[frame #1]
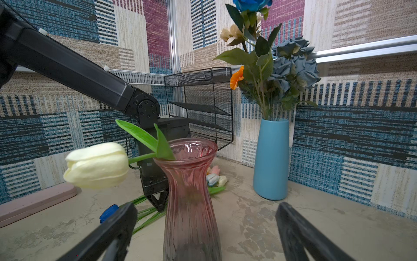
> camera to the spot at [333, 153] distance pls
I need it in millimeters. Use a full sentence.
Seen from the camera, the spot at [333, 153] lies at a depth of 465 millimeters.
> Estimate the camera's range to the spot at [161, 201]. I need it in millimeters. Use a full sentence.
In camera coordinates, the spot at [161, 201] has a depth of 389 millimeters.
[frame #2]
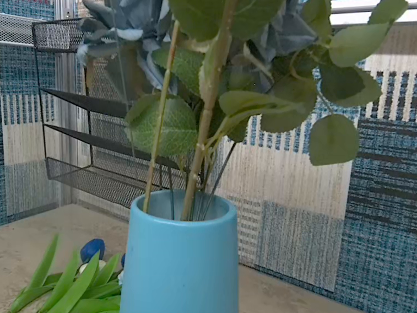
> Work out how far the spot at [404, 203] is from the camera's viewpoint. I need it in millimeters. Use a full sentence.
The spot at [404, 203] appears at a camera distance of 547 millimeters.
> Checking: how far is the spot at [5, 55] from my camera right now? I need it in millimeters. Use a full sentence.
In camera coordinates, the spot at [5, 55] has a depth of 741 millimeters.
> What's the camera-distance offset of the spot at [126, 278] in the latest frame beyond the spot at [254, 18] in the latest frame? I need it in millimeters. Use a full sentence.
Relative to the spot at [254, 18] in the latest frame, the spot at [126, 278] in the latest frame is further back by 63 millimeters.
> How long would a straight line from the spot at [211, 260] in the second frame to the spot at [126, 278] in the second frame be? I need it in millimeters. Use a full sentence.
The spot at [126, 278] in the second frame lies at a distance from the spot at [211, 260] in the second frame of about 61 millimeters.
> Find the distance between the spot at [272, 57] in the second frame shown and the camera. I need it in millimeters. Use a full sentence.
The range from the camera to the spot at [272, 57] in the second frame shown is 229 millimeters.
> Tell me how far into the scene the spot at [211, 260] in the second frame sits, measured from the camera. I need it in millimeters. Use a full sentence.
The distance between the lens and the spot at [211, 260] in the second frame is 226 millimeters.
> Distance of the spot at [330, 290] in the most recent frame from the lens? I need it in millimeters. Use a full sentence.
The camera's distance to the spot at [330, 290] in the most recent frame comes out to 612 millimeters.
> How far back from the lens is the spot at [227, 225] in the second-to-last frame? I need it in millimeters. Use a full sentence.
From where the picture was taken, the spot at [227, 225] in the second-to-last frame is about 353 millimeters away.
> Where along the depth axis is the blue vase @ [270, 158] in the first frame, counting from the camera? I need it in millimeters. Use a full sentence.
From the lens, the blue vase @ [270, 158] in the first frame is about 403 millimeters away.
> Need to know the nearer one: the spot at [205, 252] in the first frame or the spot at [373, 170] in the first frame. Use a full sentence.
In the depth comparison of the spot at [205, 252] in the first frame and the spot at [373, 170] in the first frame, the closer one is the spot at [205, 252] in the first frame.
